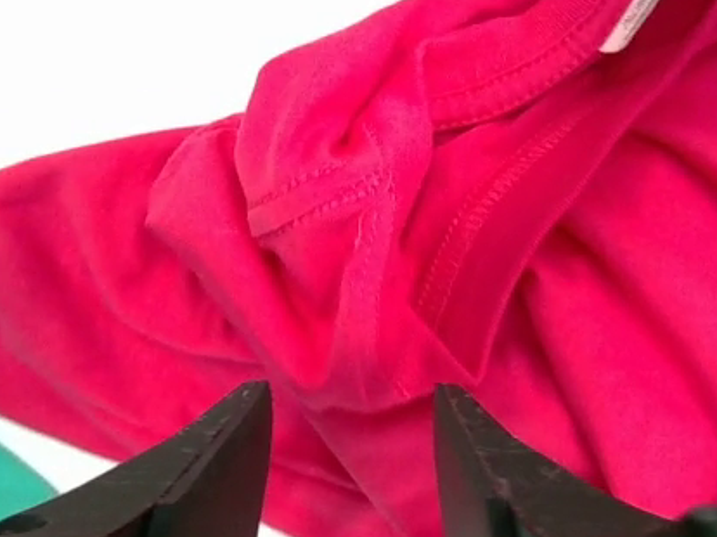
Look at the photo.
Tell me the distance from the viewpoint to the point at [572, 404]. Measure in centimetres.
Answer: 18.2 cm
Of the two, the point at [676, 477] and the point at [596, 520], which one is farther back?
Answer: the point at [676, 477]
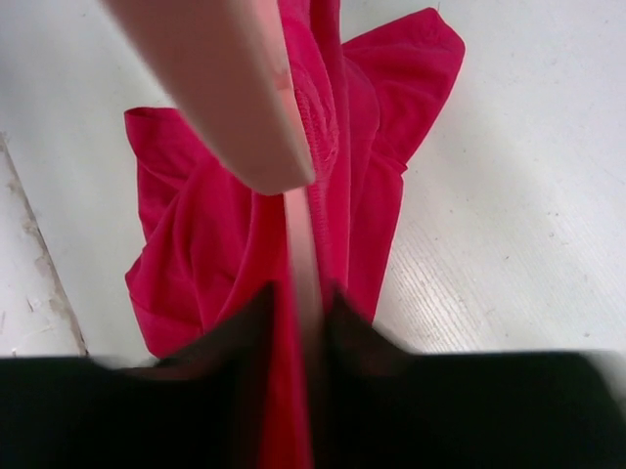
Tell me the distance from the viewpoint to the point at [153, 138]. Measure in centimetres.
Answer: 33.9 cm
